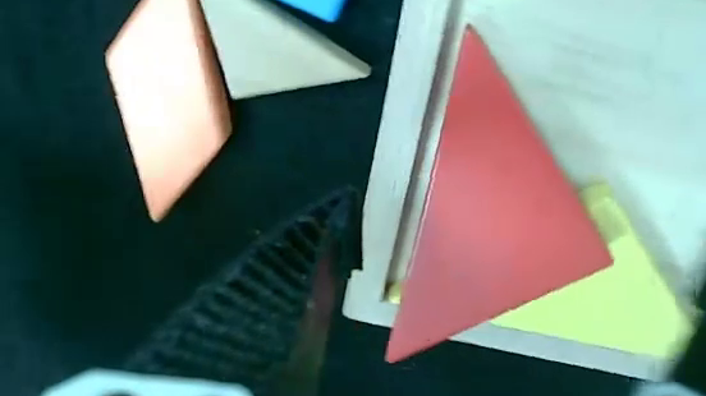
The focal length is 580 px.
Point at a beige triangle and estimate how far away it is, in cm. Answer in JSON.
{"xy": [261, 46], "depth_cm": 14.6}
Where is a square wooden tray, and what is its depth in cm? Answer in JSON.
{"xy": [652, 99], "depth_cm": 14.9}
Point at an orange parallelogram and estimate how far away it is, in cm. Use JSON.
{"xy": [165, 92], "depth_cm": 15.4}
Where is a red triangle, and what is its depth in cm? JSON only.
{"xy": [494, 202], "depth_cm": 15.7}
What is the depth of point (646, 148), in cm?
15.5
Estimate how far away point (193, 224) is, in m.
0.179
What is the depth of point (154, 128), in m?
0.159
